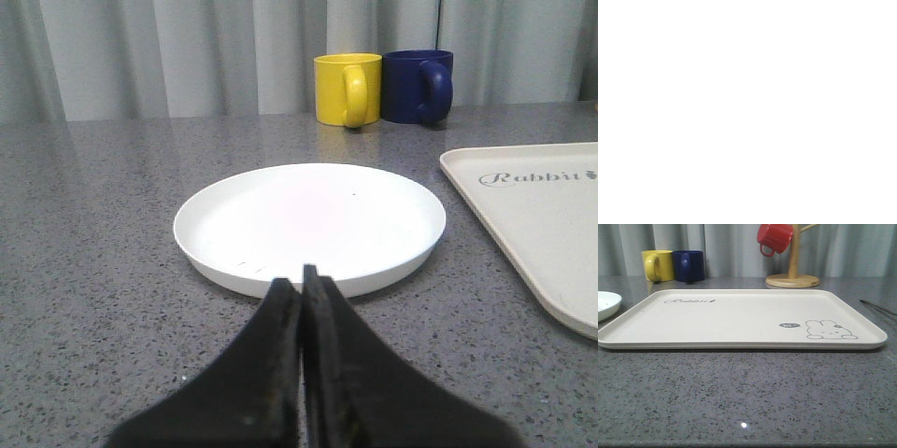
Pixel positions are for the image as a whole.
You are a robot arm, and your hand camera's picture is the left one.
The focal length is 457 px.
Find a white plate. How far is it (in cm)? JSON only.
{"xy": [310, 223], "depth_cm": 34.4}
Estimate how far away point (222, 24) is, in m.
0.65
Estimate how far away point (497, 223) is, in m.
0.32
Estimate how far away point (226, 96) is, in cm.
69.5
